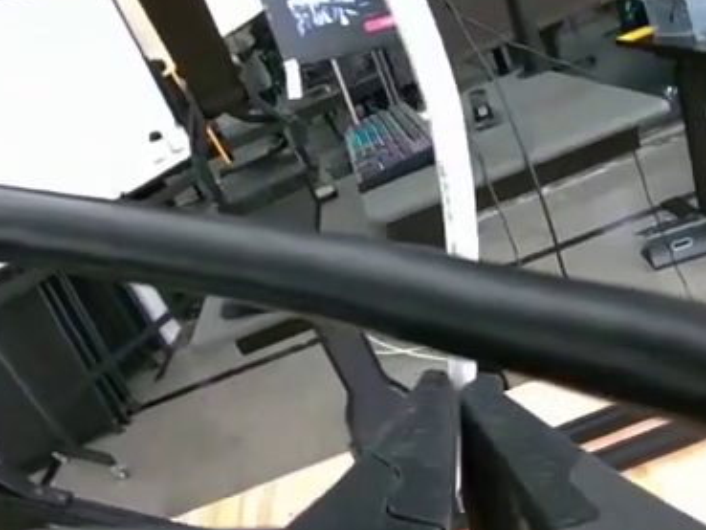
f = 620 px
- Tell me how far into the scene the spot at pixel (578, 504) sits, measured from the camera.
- That's 59 mm.
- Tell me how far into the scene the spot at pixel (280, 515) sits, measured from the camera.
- That's 736 mm.
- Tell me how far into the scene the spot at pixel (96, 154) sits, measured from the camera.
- That's 2815 mm.
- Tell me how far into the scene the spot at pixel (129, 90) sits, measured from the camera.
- That's 2958 mm.
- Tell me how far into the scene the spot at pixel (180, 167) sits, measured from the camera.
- That's 3154 mm.
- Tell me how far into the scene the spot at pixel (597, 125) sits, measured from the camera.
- That's 861 mm.
